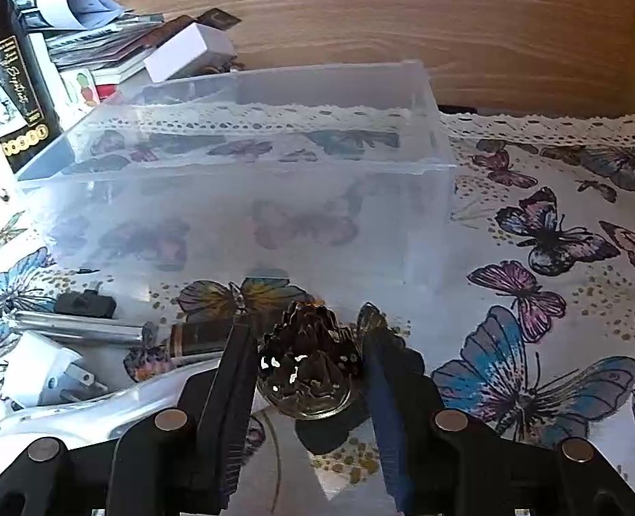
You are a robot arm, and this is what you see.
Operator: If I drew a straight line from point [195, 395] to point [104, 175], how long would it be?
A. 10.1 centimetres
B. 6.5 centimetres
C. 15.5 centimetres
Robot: C
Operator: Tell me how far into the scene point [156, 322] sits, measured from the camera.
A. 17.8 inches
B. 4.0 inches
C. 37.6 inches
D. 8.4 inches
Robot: D
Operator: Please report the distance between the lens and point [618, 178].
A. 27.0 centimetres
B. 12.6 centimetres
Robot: A
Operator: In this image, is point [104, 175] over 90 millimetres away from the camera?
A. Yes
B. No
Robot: A
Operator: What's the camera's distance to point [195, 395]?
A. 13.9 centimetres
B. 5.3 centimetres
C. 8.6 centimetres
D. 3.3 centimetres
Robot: C
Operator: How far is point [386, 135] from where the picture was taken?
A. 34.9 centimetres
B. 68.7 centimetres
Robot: A
